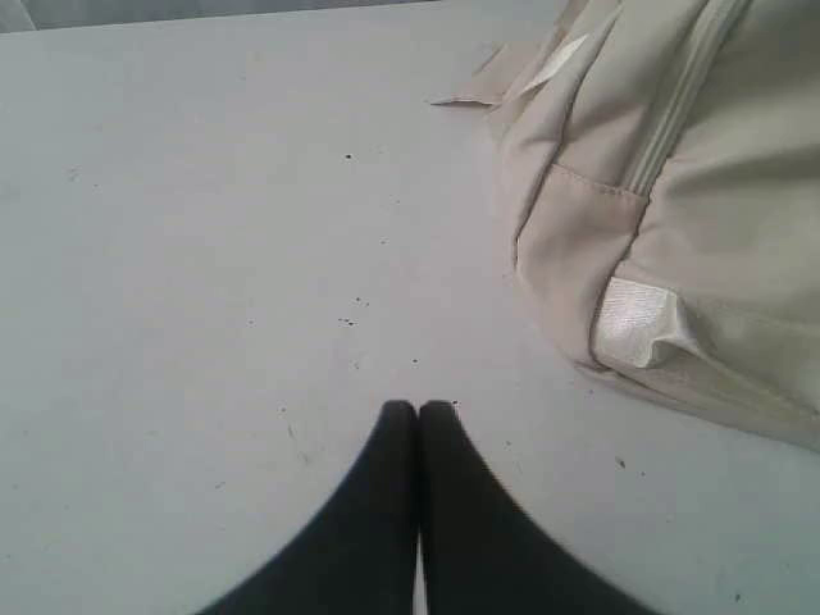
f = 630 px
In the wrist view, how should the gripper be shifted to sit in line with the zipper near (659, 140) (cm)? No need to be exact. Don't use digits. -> Right by nine centimetres and up by four centimetres
